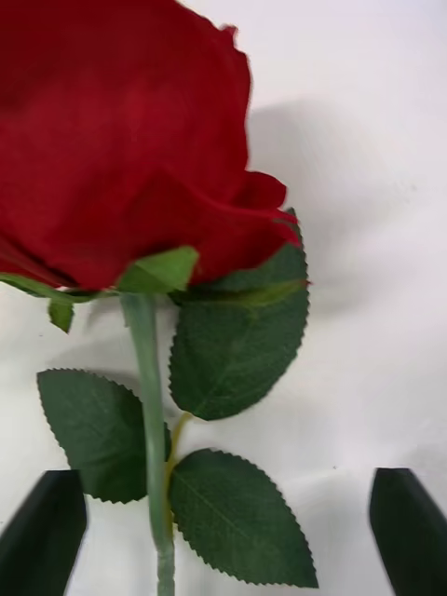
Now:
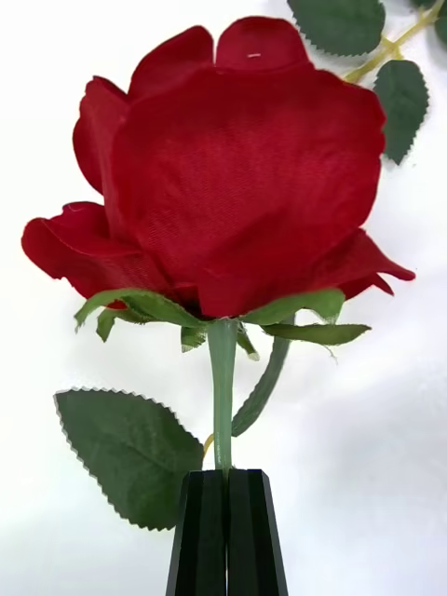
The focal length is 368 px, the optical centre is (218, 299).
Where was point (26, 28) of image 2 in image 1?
out of view
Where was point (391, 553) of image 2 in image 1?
out of view
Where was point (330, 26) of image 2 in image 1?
out of view
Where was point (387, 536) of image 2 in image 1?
out of view
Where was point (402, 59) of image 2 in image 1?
out of view
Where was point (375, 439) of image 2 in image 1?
out of view
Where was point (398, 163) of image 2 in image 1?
out of view
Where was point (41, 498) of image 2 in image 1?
out of view
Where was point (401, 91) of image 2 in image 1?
out of view
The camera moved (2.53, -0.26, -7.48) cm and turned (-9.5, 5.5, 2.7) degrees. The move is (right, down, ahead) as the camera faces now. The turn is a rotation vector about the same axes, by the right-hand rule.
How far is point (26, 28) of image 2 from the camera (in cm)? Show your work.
Same point in image 1: out of view, so can't triangulate
Estimated depth ~ 18.3 cm
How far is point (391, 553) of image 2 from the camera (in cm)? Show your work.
Same point in image 1: out of view, so can't triangulate
Estimated depth ~ 21.8 cm
